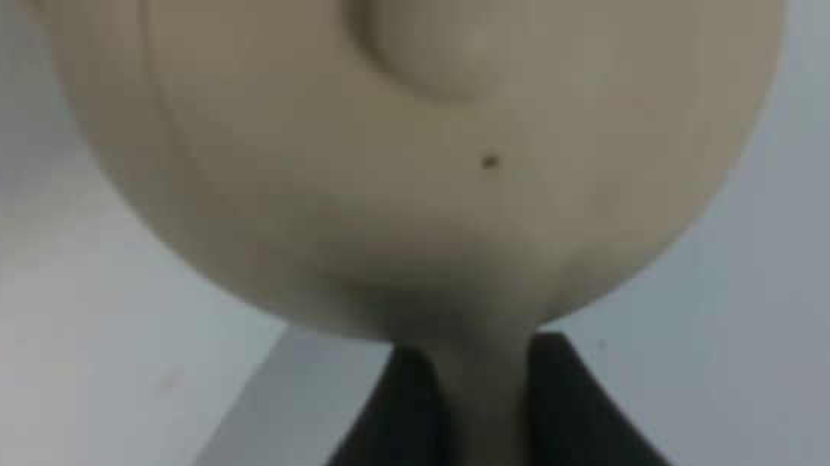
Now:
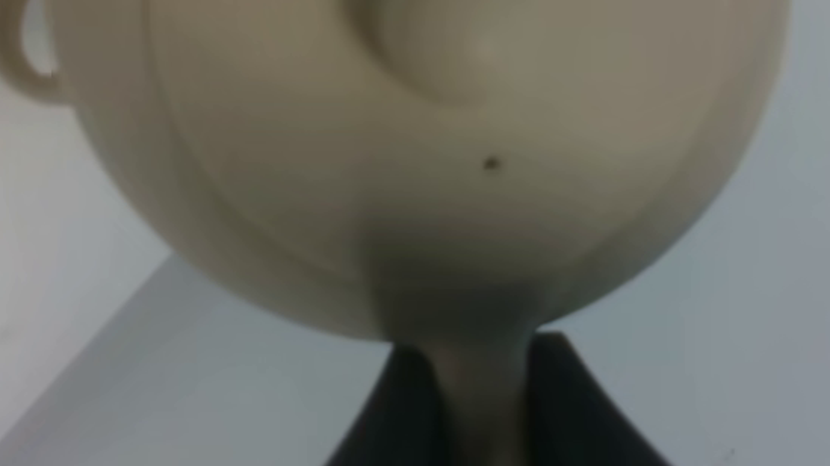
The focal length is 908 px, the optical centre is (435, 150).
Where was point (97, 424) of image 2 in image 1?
out of view
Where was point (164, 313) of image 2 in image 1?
[310, 355]
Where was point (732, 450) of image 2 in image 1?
out of view
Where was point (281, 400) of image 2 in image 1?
hidden
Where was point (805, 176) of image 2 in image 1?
out of view
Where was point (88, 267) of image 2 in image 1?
[232, 318]
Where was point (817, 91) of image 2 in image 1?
out of view
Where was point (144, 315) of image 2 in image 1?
[292, 359]
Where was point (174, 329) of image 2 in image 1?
[322, 369]
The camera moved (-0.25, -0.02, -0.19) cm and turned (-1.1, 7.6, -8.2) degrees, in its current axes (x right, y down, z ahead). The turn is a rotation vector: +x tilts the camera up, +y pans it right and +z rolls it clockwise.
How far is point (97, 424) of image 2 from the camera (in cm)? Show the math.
Match in image 1: out of view, so can't triangulate
Estimated depth ≈ 41.3 cm
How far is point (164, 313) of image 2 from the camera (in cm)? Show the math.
Match in image 1: (310, 355)
Lens distortion: small
Corrected for the turn = (310, 355) rotated by (1.1, -7.6, 8.2) degrees = (158, 313)
Parallax in x = 158 − 164 = -6 px, too small to triangulate
Estimated depth ≈ 40.2 cm
